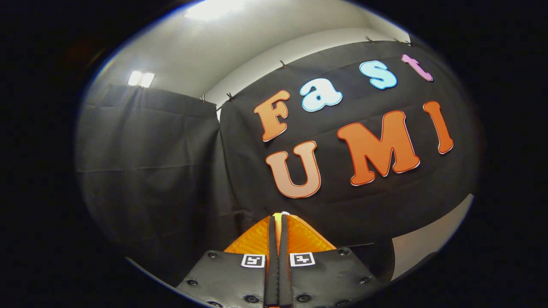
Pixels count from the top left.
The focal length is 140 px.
Operator: So is the point at x=299, y=101 further from the camera than 2 meters, would you say?
Robot: no
Operator: Need to know the nearer one: the point at x=244, y=164 or the point at x=170, y=204.
Robot: the point at x=170, y=204
Operator: distance from camera to the point at x=380, y=209, in meters?
Robot: 0.484 meters
Operator: I want to know how far the point at x=341, y=237 is from the point at x=380, y=209. [meters]
Robot: 0.281 meters
Operator: Camera distance of the point at x=331, y=118, in meters?
Robot: 0.656 meters
Operator: Distance of the point at x=341, y=237 from the lens, in meters?
Robot: 0.572 meters
Operator: Would the point at x=320, y=191 be more than 1.3 meters from the camera in this shot?
Robot: no
